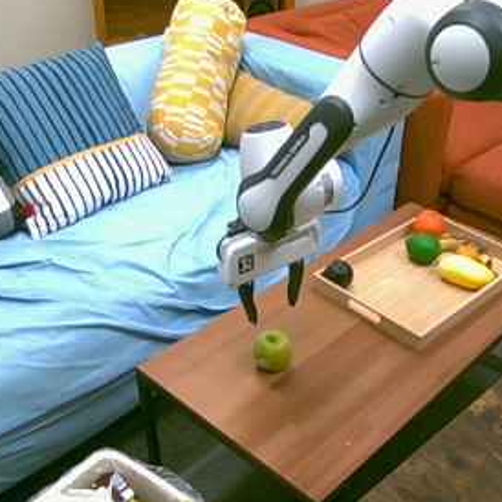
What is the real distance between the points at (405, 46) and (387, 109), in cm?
8.7
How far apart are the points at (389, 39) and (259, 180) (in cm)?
26.9
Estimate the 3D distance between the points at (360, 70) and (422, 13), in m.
0.108
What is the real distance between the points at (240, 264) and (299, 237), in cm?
12.6
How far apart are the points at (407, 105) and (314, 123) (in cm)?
12.0
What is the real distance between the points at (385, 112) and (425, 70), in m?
0.076
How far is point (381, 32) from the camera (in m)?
0.870
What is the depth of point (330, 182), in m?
1.092
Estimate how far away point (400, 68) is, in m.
0.870
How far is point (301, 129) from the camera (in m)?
0.956
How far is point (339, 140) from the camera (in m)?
0.933
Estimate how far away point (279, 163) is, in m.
0.993
